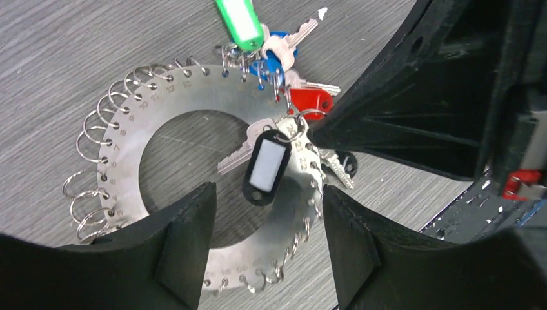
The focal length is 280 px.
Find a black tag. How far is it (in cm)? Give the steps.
Location: (268, 163)
Edges: (254, 204), (279, 131)
Size in the image = √((279 - 254)² + (204 - 131)²) = 77 px
True size ≈ 4.7 cm
Depth = focal length × true size / size in the image = 280 × 4.7 / 77 = 17.1 cm
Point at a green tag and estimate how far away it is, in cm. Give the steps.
Location: (240, 17)
Edges: (228, 28), (256, 16)
Size in the image = √((256 - 228)² + (28 - 16)²) = 30 px
True size ≈ 2.0 cm
Depth = focal length × true size / size in the image = 280 × 2.0 / 30 = 18.7 cm
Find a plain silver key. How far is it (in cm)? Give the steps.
Location: (240, 156)
Edges: (221, 174), (269, 119)
Size in the image = √((269 - 221)² + (174 - 119)²) = 73 px
True size ≈ 5.0 cm
Depth = focal length × true size / size in the image = 280 × 5.0 / 73 = 19.2 cm
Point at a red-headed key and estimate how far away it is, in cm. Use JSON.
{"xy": [308, 97], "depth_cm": 19.2}
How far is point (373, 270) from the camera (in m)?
0.075
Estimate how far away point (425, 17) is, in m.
0.091
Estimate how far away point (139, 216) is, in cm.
17.8
